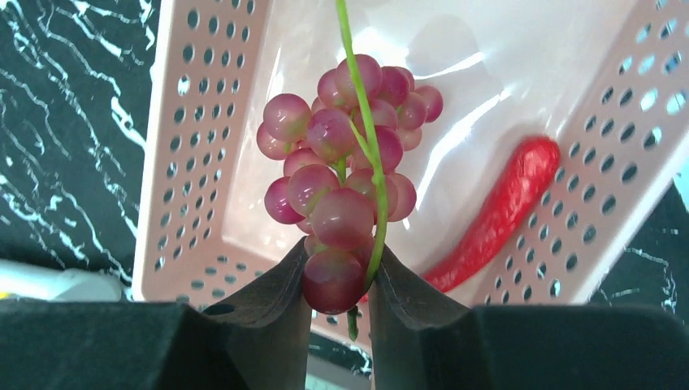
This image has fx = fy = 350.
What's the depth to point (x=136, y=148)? I'd say 26.4cm.
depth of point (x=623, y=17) Roughly 18.1cm from the viewpoint.
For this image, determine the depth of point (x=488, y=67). Approximately 20.1cm.
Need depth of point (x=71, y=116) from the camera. About 26.6cm.
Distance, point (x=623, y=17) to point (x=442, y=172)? Around 12.2cm, point to point.
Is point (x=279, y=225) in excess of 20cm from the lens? Yes
